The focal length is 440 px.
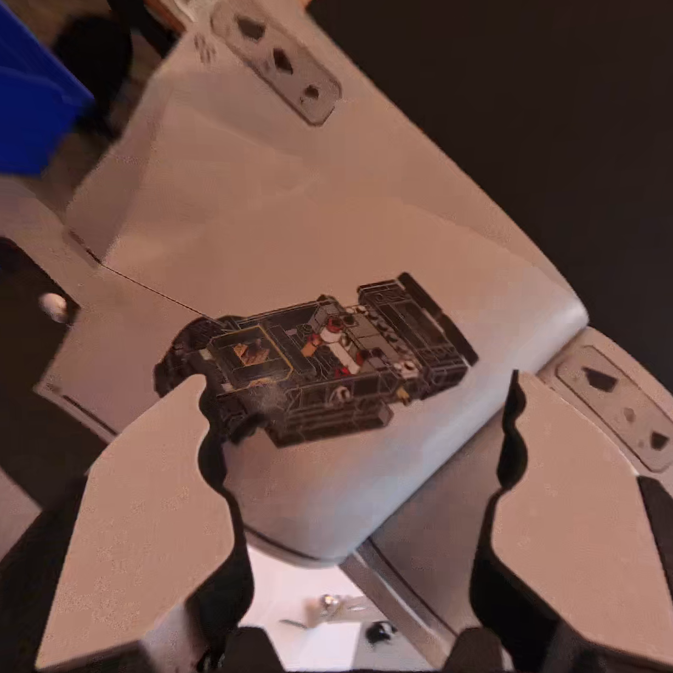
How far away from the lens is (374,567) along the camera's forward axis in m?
0.170

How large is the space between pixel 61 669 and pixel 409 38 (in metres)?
0.211

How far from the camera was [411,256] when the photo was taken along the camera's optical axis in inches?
6.11

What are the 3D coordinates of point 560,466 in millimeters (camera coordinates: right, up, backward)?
(46, -27, -84)

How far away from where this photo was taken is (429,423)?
0.465 ft

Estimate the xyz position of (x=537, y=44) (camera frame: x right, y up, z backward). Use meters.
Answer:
(0.075, 0.105, -0.175)

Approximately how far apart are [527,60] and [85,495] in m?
0.199

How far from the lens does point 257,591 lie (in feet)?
0.970

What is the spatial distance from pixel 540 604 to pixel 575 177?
160mm

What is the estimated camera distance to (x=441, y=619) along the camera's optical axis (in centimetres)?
16.4

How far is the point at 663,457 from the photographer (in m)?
0.150

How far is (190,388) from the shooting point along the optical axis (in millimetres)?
116

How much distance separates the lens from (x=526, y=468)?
0.275 ft

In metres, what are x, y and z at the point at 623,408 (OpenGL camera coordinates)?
(0.106, -0.027, -0.153)

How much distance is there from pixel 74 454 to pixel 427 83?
0.986 feet

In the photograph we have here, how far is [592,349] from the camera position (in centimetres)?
15.9
